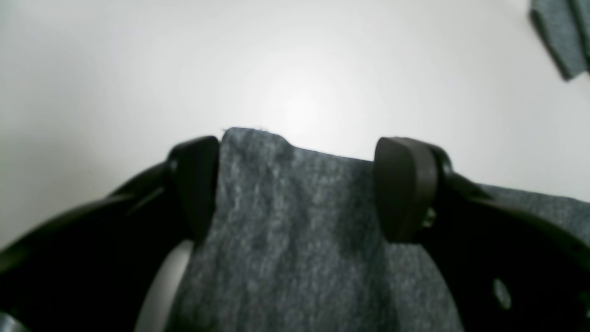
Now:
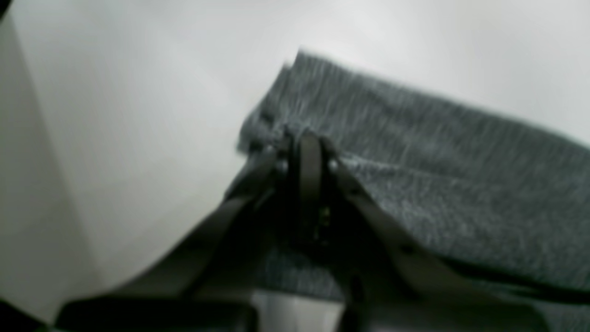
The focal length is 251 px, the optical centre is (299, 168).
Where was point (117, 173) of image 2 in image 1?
out of view
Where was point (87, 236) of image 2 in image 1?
out of view
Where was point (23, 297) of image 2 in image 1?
out of view
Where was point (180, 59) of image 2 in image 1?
out of view
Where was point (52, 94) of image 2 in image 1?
out of view
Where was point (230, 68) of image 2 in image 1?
out of view
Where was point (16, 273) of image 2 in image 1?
out of view
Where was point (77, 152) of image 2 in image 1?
out of view
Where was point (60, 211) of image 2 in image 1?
out of view
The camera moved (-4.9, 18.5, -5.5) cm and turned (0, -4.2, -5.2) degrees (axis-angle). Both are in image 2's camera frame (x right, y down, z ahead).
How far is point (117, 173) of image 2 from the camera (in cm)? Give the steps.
In image 1: out of view, so can't triangulate
Estimated depth ≈ 15.7 cm
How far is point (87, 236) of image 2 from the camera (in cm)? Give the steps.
In image 1: out of view, so can't triangulate
Estimated depth ≈ 15.2 cm
